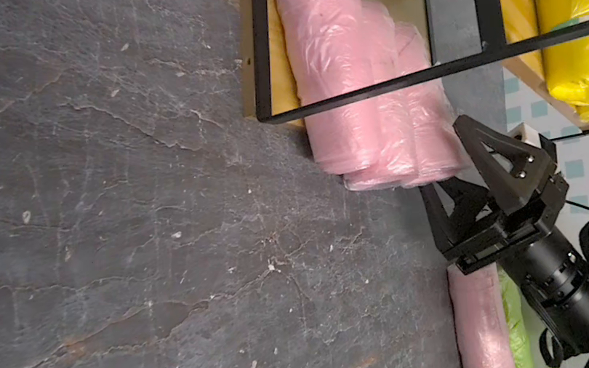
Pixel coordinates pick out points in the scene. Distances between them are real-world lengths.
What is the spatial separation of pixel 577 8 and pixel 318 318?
254 mm

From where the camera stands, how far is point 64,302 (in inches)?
9.29

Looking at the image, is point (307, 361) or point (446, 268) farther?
point (446, 268)

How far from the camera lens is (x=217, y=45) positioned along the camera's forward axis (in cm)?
31.8

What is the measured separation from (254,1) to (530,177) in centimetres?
23.8

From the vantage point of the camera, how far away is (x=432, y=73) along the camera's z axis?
240mm

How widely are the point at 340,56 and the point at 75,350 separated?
0.20m

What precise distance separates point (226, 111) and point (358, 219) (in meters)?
0.15

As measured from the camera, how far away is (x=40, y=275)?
230mm

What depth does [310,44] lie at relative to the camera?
31.2 centimetres

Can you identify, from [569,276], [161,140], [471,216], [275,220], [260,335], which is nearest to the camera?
[161,140]

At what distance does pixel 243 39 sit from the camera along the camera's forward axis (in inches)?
13.21

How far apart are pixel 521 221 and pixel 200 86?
9.99 inches

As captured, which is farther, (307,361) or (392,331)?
(392,331)

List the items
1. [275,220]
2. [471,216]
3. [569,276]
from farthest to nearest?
[471,216] → [569,276] → [275,220]

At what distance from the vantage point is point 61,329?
0.767 ft

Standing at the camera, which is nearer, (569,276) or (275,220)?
(275,220)

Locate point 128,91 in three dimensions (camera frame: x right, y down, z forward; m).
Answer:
(-0.082, -0.046, 0.269)

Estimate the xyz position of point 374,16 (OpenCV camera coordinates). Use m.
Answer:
(0.061, -0.120, 0.357)

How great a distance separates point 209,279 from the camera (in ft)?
0.96

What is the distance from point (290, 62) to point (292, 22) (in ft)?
0.09

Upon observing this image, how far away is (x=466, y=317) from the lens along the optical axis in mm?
502

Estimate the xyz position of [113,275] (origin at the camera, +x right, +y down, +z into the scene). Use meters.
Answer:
(-0.081, 0.038, 0.252)
